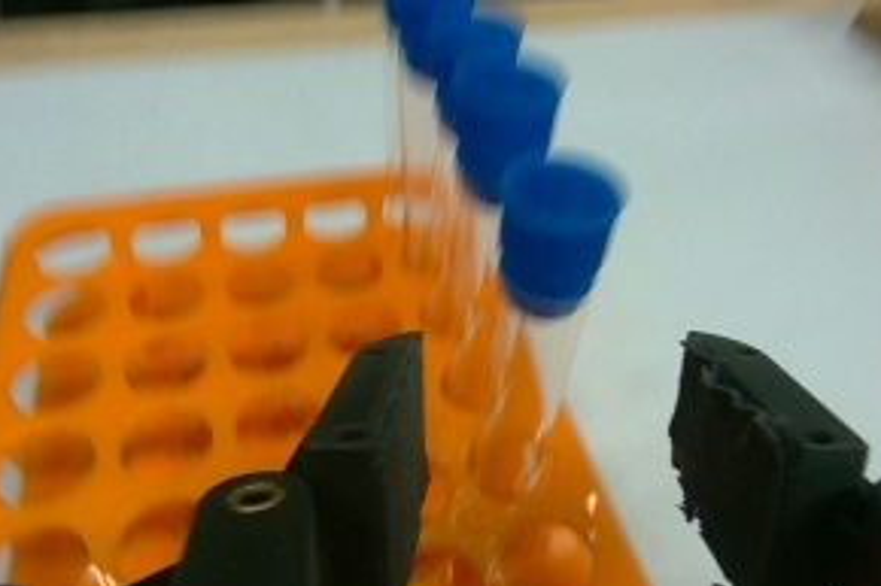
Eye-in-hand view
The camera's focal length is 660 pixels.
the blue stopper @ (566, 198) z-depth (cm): 9
